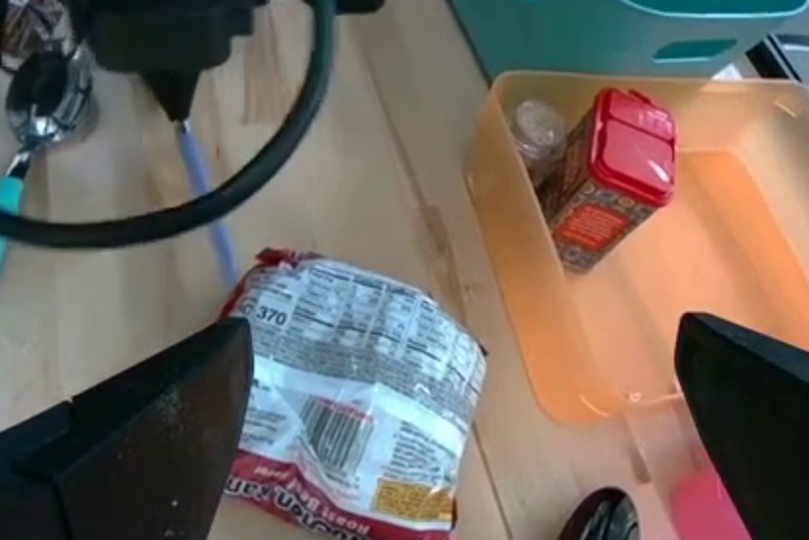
[request] If the red-capped jar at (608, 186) were pushed farther away from the gripper in the camera view, which side of the gripper would it end up on, left or right?
[reply] right
[request] Reading the photo left to right like a line of English text, do you come to the red-capped jar before or after the photo's centre?
[reply] after
[request] Should a person facing the camera turn left to look at the red lid?
[reply] yes
